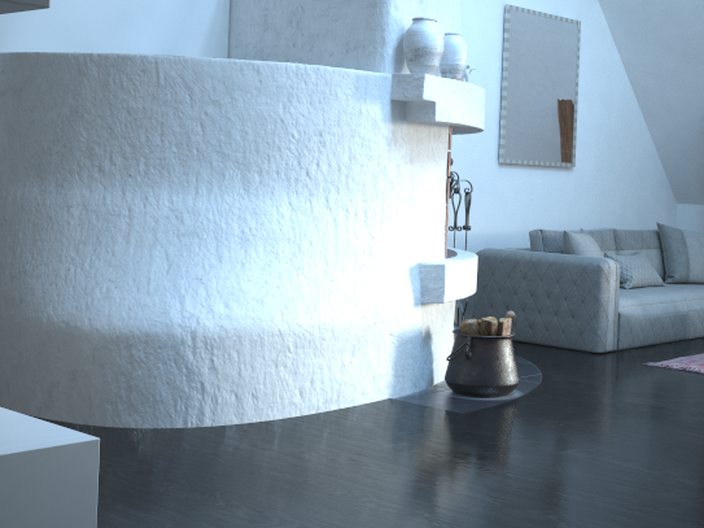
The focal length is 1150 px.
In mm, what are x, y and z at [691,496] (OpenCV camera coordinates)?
(1196, 818, 4028)

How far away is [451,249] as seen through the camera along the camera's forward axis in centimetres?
703

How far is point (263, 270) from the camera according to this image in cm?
520

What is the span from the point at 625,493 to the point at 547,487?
274 mm

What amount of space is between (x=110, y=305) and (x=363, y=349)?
4.01 ft

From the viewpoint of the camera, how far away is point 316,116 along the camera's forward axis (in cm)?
541

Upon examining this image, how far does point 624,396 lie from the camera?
5901 mm

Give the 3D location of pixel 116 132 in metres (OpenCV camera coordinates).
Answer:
(-1.06, -0.60, 5.29)

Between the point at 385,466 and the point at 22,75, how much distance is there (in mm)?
2558

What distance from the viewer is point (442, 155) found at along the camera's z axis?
6052mm

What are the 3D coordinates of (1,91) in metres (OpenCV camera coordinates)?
(-1.64, -0.81, 5.52)

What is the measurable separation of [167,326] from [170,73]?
1164 mm

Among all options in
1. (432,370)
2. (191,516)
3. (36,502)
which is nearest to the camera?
(36,502)

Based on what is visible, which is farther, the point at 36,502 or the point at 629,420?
the point at 629,420

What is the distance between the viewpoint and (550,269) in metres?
7.58

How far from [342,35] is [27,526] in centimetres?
386

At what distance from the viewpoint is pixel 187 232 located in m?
5.17

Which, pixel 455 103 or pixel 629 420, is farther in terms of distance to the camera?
pixel 455 103

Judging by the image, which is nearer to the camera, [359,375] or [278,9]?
[359,375]

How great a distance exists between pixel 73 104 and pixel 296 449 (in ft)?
6.36

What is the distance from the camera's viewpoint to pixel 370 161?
5598mm

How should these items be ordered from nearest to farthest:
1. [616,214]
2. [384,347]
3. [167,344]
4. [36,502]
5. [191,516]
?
[36,502] < [191,516] < [167,344] < [384,347] < [616,214]

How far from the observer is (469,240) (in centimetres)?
836
